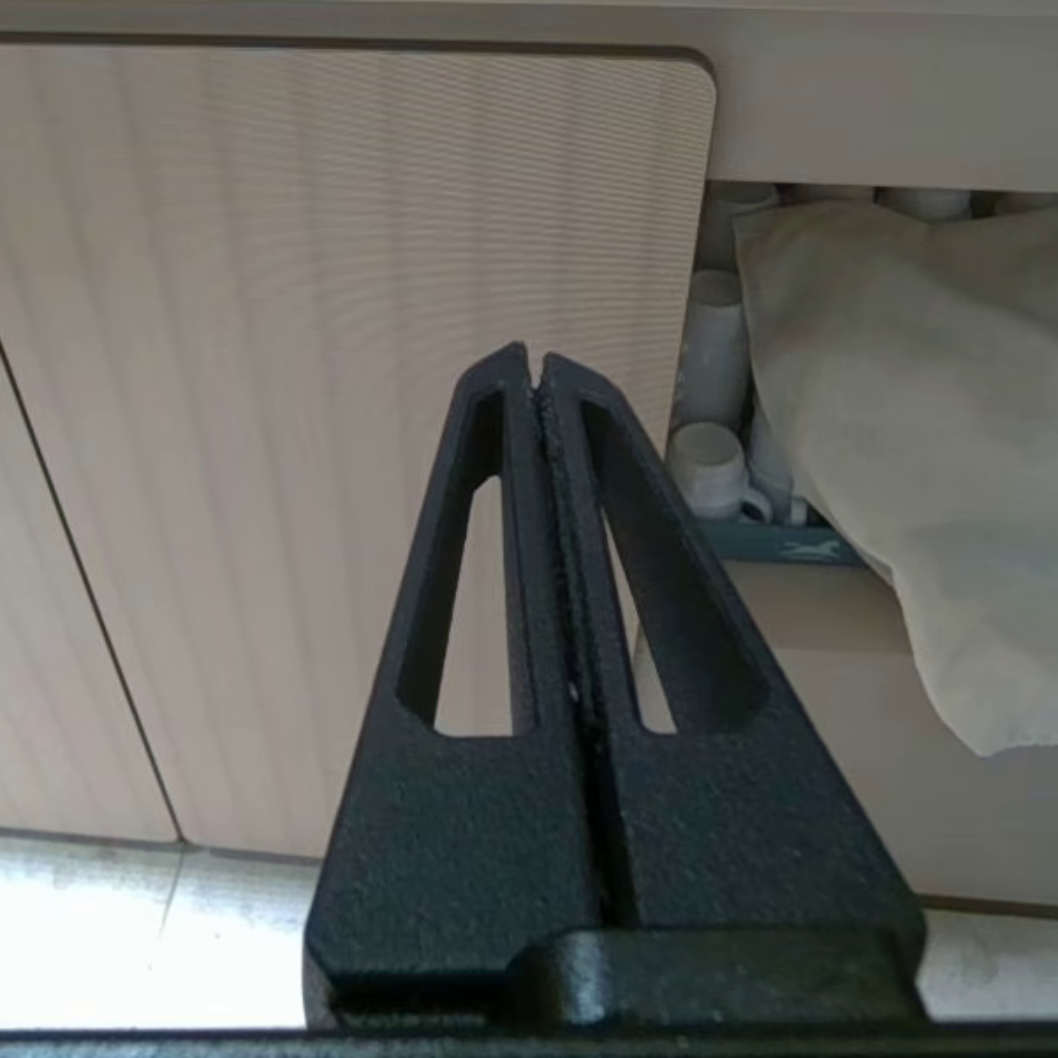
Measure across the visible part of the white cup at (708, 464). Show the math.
Real size ≈ 8.1 cm
Edges: (688, 425), (736, 519)
Size in pixels = sqrt((736 - 688)^2 + (519 - 425)^2) = 106 px
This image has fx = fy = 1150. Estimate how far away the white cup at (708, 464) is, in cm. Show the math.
Depth = focal length * real size / size in pixels = 1150 * 8.1 / 106 = 87.9 cm
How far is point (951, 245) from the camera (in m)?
0.850
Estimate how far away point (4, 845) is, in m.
1.171
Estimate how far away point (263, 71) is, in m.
0.560
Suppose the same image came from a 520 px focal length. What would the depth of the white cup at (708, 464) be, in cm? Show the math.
Depth = focal length * real size / size in pixels = 520 * 8.1 / 106 = 39.7 cm
